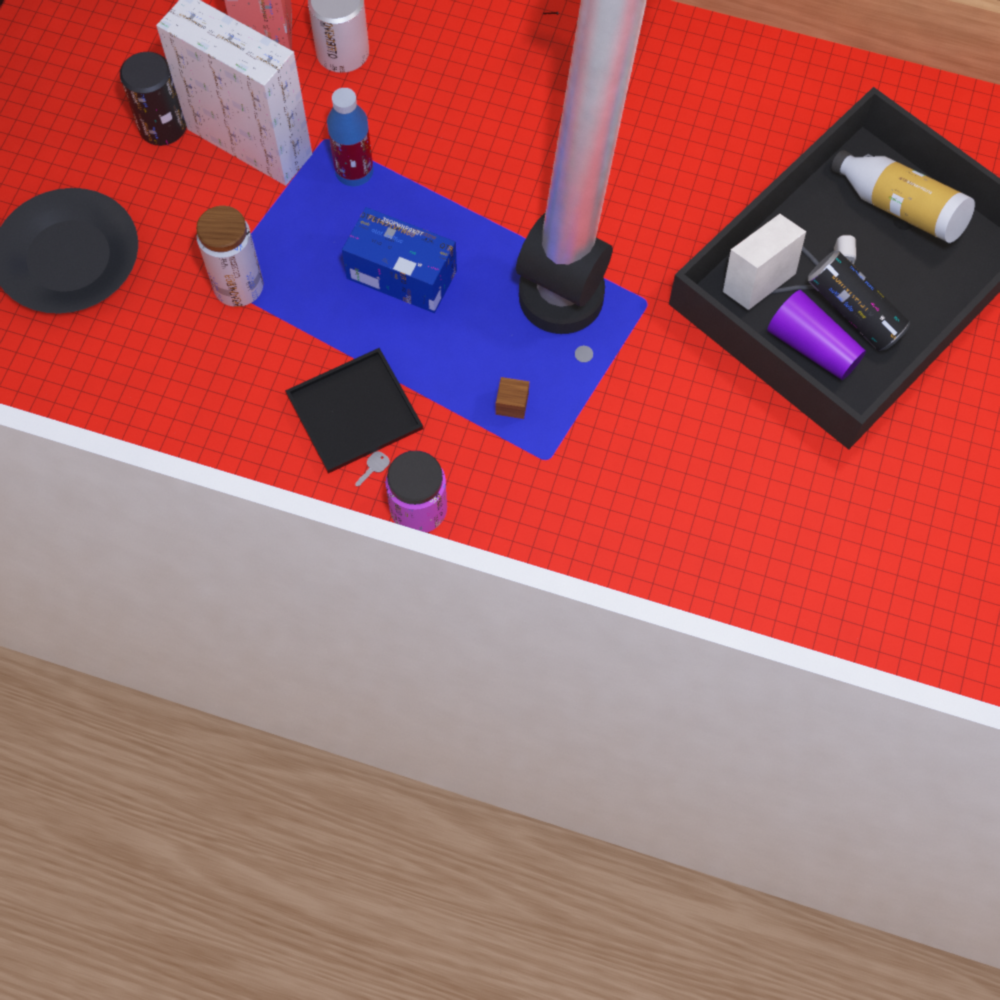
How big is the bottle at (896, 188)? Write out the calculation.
True size: about 19.6 cm
Edges: (835, 158), (967, 223)
Size in the image = sqrt((967 - 835)^2 + (223 - 158)^2) = 147 px
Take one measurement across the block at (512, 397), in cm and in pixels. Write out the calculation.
True size: about 4.7 cm
Edges: (509, 416), (515, 379)
Size in the image = sqrt((515 - 509)^2 + (416 - 379)^2) = 37 px
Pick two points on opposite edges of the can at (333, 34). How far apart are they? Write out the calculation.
True size: about 7.1 cm
Edges: (314, 37), (366, 31)
Size in the image = sqrt((366 - 314)^2 + (37 - 31)^2) = 52 px
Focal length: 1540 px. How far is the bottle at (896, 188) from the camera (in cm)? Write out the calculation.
Distance from the camera = focal length * true size / size in the image = 1540 * 19.6 / 147 = 205.3 cm
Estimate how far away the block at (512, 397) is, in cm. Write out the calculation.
Distance from the camera = focal length * true size / size in the image = 1540 * 4.7 / 37 = 195.6 cm
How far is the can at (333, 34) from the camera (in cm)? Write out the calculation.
Distance from the camera = focal length * true size / size in the image = 1540 * 7.1 / 52 = 210.3 cm
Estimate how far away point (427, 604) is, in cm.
157.8
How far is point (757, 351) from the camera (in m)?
1.912
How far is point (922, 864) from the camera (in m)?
1.901
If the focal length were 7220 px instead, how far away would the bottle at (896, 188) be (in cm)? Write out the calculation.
Distance from the camera = focal length * true size / size in the image = 7220 * 19.6 / 147 = 962.7 cm
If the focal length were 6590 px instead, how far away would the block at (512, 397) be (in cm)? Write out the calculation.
Distance from the camera = focal length * true size / size in the image = 6590 * 4.7 / 37 = 837.1 cm
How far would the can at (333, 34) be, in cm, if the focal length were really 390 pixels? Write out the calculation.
Distance from the camera = focal length * true size / size in the image = 390 * 7.1 / 52 = 53.2 cm
